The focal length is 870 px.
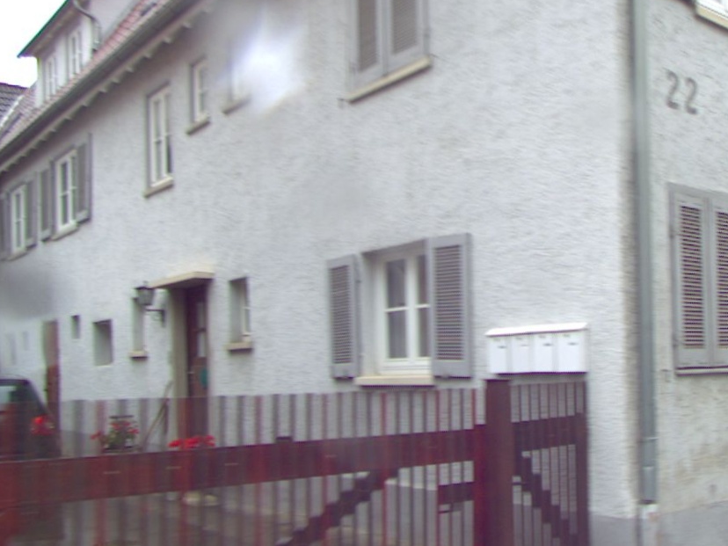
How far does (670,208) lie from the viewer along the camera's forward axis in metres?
5.79

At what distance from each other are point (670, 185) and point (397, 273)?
298 centimetres

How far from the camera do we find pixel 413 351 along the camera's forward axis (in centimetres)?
759

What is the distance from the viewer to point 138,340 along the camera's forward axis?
12.8 meters

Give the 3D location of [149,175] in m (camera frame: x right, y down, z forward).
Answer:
(-2.91, -1.26, 12.46)

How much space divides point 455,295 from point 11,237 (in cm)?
1421

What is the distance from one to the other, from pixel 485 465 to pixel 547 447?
53 centimetres

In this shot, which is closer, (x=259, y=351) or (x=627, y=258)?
(x=627, y=258)

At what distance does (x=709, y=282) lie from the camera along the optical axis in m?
6.02

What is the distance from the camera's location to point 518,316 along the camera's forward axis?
20.7 feet

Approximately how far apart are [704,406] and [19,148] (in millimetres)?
14571

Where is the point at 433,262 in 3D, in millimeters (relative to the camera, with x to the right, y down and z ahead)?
(573, -74, 7035)

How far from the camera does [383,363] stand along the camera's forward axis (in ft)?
26.1

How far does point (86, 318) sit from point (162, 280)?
12.1ft

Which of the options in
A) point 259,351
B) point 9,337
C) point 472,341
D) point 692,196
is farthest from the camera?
point 9,337

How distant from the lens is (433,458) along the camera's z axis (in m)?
4.79

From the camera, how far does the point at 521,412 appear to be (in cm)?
602

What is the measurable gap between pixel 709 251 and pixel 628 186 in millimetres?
971

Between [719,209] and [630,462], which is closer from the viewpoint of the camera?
[630,462]

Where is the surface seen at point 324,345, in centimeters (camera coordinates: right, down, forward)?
(-36, 69, 849)

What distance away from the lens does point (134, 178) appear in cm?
1288

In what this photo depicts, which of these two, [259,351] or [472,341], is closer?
[472,341]

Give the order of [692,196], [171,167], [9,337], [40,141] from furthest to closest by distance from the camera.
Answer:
[9,337] → [40,141] → [171,167] → [692,196]
